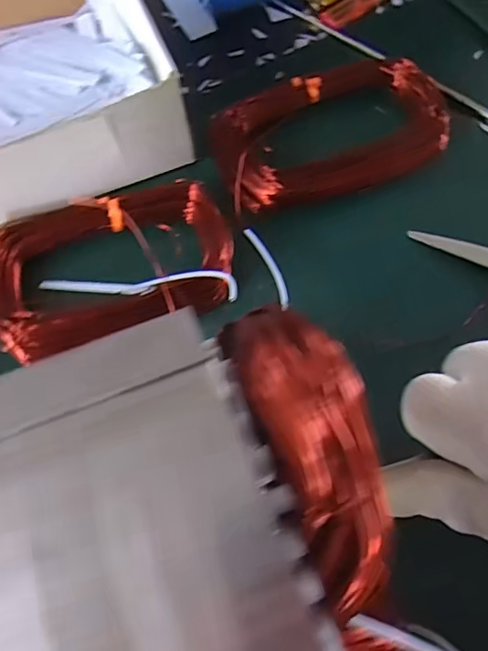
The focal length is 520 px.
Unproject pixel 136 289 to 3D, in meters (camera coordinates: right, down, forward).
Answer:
(-0.076, -0.026, 0.366)

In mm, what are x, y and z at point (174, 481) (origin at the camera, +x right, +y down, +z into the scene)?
(-16, 35, 116)

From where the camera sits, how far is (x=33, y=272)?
38.5 centimetres

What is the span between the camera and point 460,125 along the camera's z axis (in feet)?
1.366

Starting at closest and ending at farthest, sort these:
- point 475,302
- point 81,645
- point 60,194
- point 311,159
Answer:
point 81,645 → point 475,302 → point 60,194 → point 311,159

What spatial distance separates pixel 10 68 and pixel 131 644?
1.469 feet

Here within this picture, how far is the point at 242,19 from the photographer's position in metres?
0.496

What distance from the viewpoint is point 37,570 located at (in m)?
0.109

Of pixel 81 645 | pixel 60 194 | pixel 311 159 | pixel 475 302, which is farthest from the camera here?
pixel 311 159

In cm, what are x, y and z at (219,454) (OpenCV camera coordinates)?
(-0.6, 2.9, 11.7)

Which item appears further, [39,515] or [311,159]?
[311,159]

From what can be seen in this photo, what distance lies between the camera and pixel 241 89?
0.460 m

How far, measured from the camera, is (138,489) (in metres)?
0.116

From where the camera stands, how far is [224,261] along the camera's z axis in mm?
361

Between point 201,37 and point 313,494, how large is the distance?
49.0cm

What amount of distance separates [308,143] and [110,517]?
39.5 centimetres

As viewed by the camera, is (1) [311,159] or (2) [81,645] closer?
(2) [81,645]

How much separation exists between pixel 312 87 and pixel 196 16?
0.516ft

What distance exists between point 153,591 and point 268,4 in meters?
0.542

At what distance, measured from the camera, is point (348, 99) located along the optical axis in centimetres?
43.9

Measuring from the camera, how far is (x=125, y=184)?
40.2 cm

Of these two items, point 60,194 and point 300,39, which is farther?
point 300,39

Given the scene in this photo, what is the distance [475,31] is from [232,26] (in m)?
0.220
